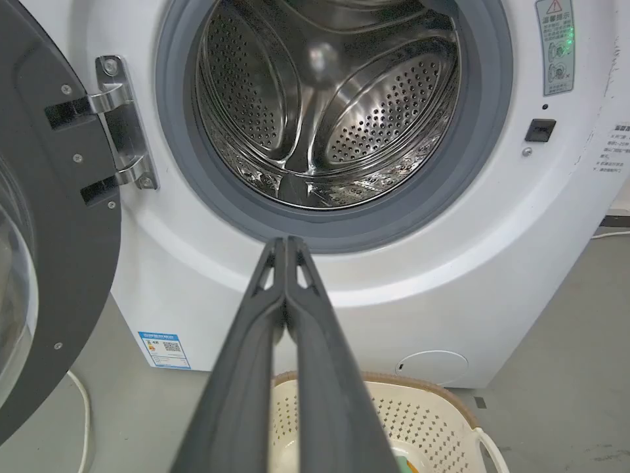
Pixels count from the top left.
What depth does the camera see the spot at pixel (517, 140) at? Use a full sentence. The spot at pixel (517, 140) sits 323 mm from the camera.
Find the depth of the spot at pixel (377, 389). Use a full sentence. The spot at pixel (377, 389) sits 470 mm from the camera.
quick q: the spot at pixel (176, 383) under 400 mm from the cam? True or false? false
From the camera's point of view, is the spot at pixel (69, 351) or the spot at pixel (535, 39) farther away? Use a full sentence. In terms of distance to the camera, between the spot at pixel (535, 39) and the spot at pixel (69, 351) the larger belongs to the spot at pixel (69, 351).
